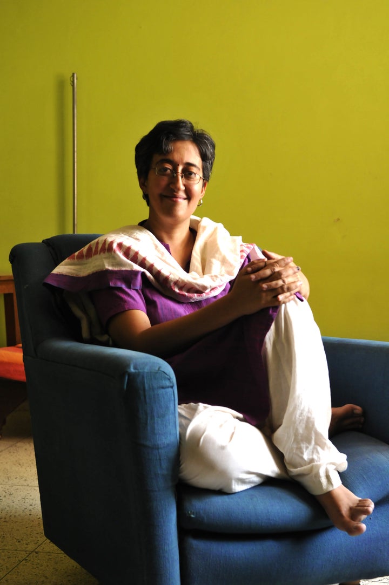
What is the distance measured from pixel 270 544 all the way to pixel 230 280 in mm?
775

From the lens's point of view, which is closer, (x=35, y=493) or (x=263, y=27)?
(x=35, y=493)

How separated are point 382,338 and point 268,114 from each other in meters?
1.26

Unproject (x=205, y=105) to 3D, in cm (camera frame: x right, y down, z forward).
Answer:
(5, -95, 305)

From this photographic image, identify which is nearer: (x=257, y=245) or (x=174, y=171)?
(x=174, y=171)

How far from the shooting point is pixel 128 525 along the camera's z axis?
1.16 m

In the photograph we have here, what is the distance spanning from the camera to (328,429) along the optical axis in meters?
1.47

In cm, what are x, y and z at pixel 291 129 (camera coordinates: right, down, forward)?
(48, -82, 299)

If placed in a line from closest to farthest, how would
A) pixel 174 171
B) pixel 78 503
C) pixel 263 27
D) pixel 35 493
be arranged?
pixel 78 503 < pixel 174 171 < pixel 35 493 < pixel 263 27

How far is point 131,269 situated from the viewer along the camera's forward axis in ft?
4.99

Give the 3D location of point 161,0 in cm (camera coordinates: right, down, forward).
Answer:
(-17, -148, 303)

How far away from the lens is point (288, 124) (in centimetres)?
299

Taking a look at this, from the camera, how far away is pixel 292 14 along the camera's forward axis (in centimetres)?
294

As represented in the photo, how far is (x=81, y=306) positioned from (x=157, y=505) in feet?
2.04

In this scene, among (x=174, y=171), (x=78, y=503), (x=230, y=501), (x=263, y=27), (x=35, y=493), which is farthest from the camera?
(x=263, y=27)

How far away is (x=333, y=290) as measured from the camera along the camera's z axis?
9.89ft

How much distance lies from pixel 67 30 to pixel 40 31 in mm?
146

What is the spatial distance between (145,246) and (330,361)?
58 cm

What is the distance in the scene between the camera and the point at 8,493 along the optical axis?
80.1 inches

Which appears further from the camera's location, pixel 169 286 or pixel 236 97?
pixel 236 97

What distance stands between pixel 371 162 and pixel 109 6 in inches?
60.9

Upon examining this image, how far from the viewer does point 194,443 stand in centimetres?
116

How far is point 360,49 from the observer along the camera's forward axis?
291cm
